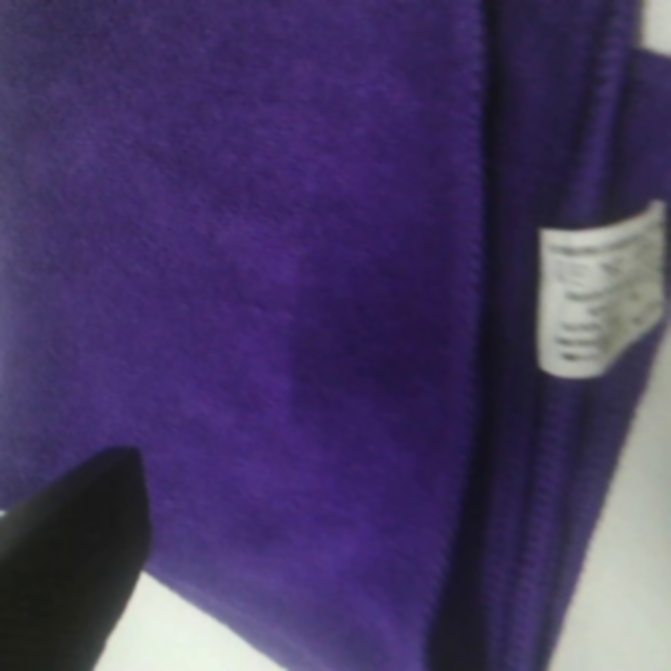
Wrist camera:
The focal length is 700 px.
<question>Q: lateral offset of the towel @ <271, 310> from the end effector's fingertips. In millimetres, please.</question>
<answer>Left 27mm.</answer>
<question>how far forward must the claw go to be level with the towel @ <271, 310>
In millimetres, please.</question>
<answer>29mm.</answer>
